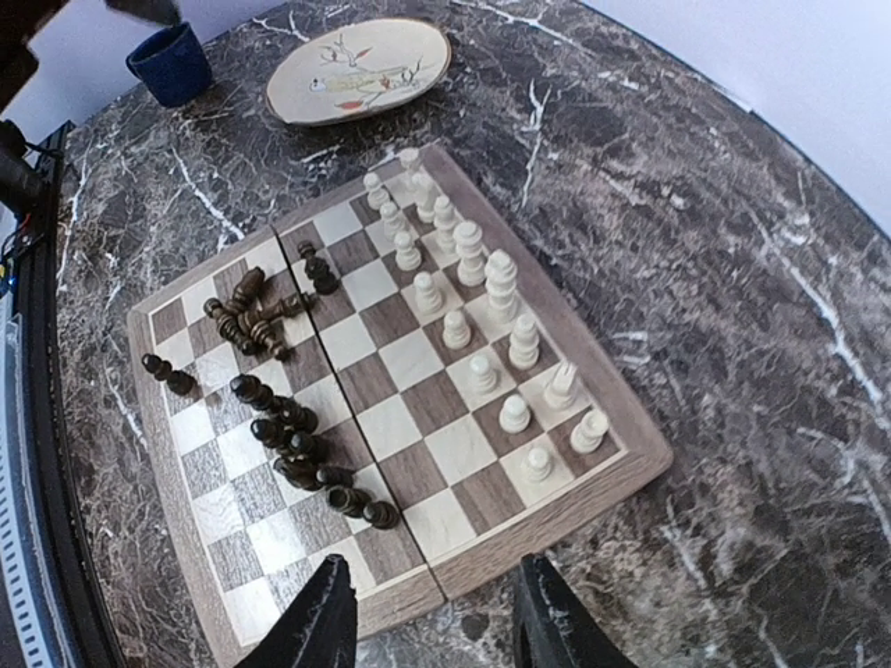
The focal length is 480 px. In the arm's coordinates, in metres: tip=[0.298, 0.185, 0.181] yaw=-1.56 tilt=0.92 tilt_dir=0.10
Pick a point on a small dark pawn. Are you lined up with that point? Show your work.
Small dark pawn: at (348, 500)
Spot straight below the gripper: (470, 566)
Error right in the picture: about -0.057 m
Error up in the picture: about 0.033 m
Picture right, in the arm's axes = (cos(yaw), sin(yaw)) = (cos(-1.56), sin(-1.56)) = (0.011, -1.000)
Picture up, in the arm's axes = (-sin(yaw), cos(yaw)) = (1.000, 0.011)
Move = error right * picture right + error up * picture up = -0.057 * (0.011, -1.000) + 0.033 * (1.000, 0.011) = (0.032, 0.057) m
New position = tip + move = (0.298, 0.185) + (0.032, 0.057) = (0.330, 0.242) m
Distance to move = sqrt(0.032^2 + 0.057^2) = 0.065 m
Lined up (within 0.02 m)? 0.065 >= 0.02, so no
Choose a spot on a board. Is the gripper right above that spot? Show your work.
Board: at (372, 368)
Spot straight below the gripper: (470, 566)
Error right in the picture: about -0.055 m
Error up in the picture: about 0.114 m
Picture right, in the arm's axes = (cos(yaw), sin(yaw)) = (cos(-1.56), sin(-1.56)) = (0.011, -1.000)
Picture up, in the arm's axes = (-sin(yaw), cos(yaw)) = (1.000, 0.011)
Move = error right * picture right + error up * picture up = -0.055 * (0.011, -1.000) + 0.114 * (1.000, 0.011) = (0.113, 0.056) m
New position = tip + move = (0.298, 0.185) + (0.113, 0.056) = (0.411, 0.241) m
Distance to move = sqrt(0.113^2 + 0.056^2) = 0.126 m
Lined up (within 0.02 m)? 0.126 >= 0.02, so no
